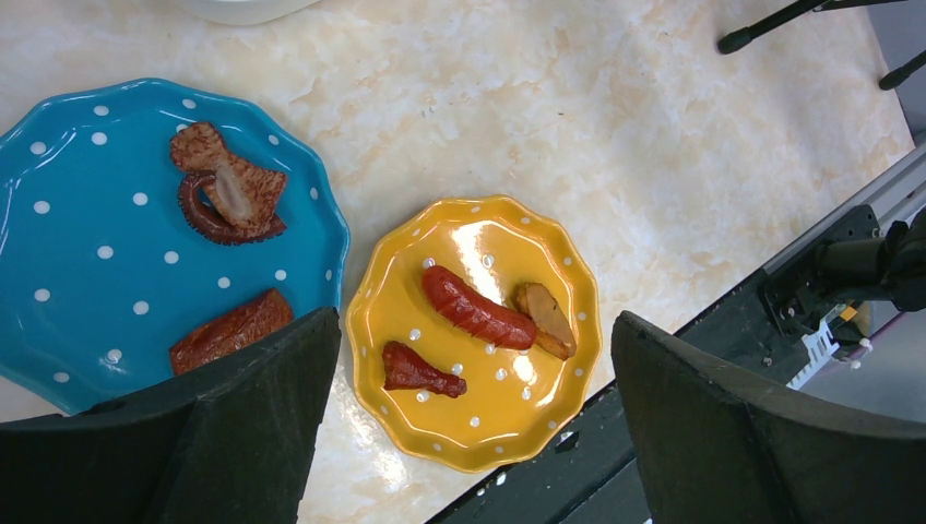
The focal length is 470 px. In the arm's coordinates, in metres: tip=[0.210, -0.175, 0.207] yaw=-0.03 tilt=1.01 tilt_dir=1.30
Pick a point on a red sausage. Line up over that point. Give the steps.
Red sausage: at (496, 324)
Spot straight below the gripper: (375, 314)
Gap right in the picture ≈ 0.078 m
Gap up in the picture ≈ -0.007 m
Picture right, in the arm's axes = (cos(yaw), sin(yaw)) = (cos(-0.03), sin(-0.03)) = (1.000, -0.030)
Picture up, in the arm's axes = (-sin(yaw), cos(yaw)) = (0.030, 1.000)
Move = gap right * picture right + gap up * picture up = 0.078 * (1.000, -0.030) + (-0.007) * (0.030, 1.000) = (0.078, -0.009) m
Target = tip + move = (0.210, -0.175) + (0.078, -0.009) = (0.288, -0.184) m
Length of the move = sqrt(0.078^2 + (-0.009)^2) = 0.079 m
Already lined up (within 0.02 m)? 0.079 >= 0.02, so no
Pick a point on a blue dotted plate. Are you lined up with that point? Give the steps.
Blue dotted plate: at (117, 278)
Spot straight below the gripper: (375, 314)
Gap right in the picture ≈ -0.151 m
Gap up in the picture ≈ 0.020 m
Picture right, in the arm's axes = (cos(yaw), sin(yaw)) = (cos(-0.03), sin(-0.03)) = (1.000, -0.030)
Picture up, in the arm's axes = (-sin(yaw), cos(yaw)) = (0.030, 1.000)
Move = gap right * picture right + gap up * picture up = -0.151 * (1.000, -0.030) + 0.020 * (0.030, 1.000) = (-0.150, 0.025) m
Target = tip + move = (0.210, -0.175) + (-0.150, 0.025) = (0.060, -0.150) m
Length of the move = sqrt((-0.150)^2 + 0.025^2) = 0.152 m
Lined up (within 0.02 m)? 0.152 >= 0.02, so no
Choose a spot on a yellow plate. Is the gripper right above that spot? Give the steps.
Yellow plate: at (502, 246)
Spot straight below the gripper: (375, 314)
Gap right in the picture ≈ 0.094 m
Gap up in the picture ≈ 0.052 m
Picture right, in the arm's axes = (cos(yaw), sin(yaw)) = (cos(-0.03), sin(-0.03)) = (1.000, -0.030)
Picture up, in the arm's axes = (-sin(yaw), cos(yaw)) = (0.030, 1.000)
Move = gap right * picture right + gap up * picture up = 0.094 * (1.000, -0.030) + 0.052 * (0.030, 1.000) = (0.096, 0.049) m
Target = tip + move = (0.210, -0.175) + (0.096, 0.049) = (0.306, -0.126) m
Length of the move = sqrt(0.096^2 + 0.049^2) = 0.108 m
Lined up (within 0.02 m)? 0.108 >= 0.02, so no
